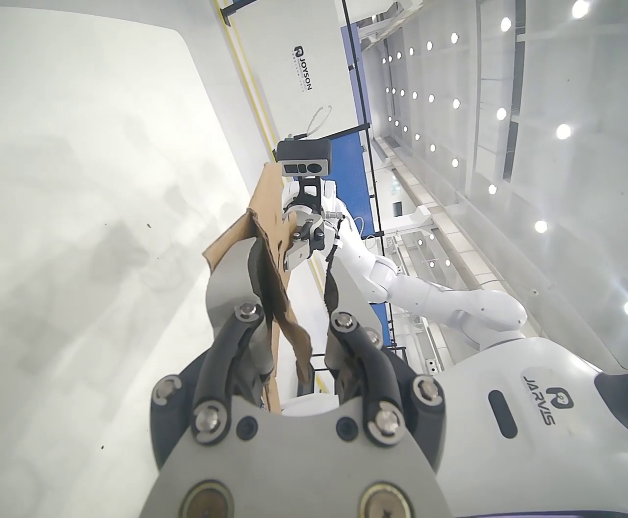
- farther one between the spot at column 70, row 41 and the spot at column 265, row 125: spot at column 265, row 125
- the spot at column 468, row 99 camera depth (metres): 4.4
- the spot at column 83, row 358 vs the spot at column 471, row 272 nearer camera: spot at column 83, row 358
